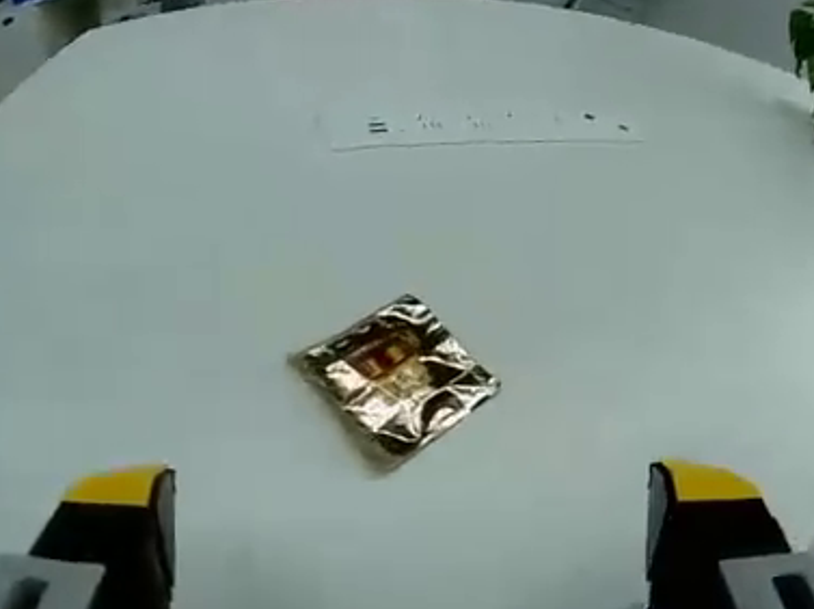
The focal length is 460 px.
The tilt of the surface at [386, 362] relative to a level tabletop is 1°.
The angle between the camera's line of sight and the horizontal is 49°.
